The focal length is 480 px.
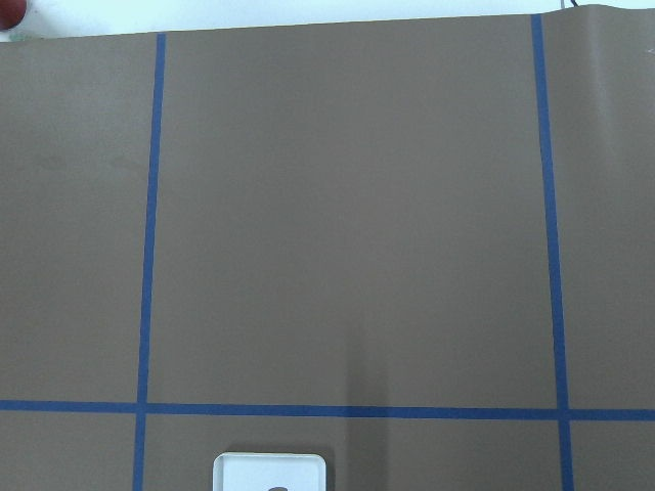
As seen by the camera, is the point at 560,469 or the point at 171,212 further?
the point at 171,212

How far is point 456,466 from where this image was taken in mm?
436

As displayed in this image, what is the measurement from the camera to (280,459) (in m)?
0.447

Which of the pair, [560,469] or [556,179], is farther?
[556,179]

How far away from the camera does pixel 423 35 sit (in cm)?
49.8

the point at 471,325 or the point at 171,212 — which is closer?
the point at 471,325

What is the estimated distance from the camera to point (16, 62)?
1.756 feet

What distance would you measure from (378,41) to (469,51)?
0.095 meters

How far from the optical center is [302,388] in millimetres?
458

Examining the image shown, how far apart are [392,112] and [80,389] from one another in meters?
0.422

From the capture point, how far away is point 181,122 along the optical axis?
19.99 inches

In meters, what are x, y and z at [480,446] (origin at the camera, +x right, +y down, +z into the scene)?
(0.140, 0.182, 0.437)

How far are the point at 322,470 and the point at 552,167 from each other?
0.364 metres

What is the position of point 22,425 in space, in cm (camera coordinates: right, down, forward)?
(-30.8, 17.8, 47.6)

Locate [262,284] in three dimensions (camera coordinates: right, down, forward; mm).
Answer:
(-65, 37, 475)

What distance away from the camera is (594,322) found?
0.443 m

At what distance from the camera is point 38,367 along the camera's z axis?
1.584ft

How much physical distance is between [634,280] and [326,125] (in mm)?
332

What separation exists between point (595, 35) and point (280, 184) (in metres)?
0.354

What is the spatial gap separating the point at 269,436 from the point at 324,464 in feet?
0.192

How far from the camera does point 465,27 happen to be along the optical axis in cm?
49.6
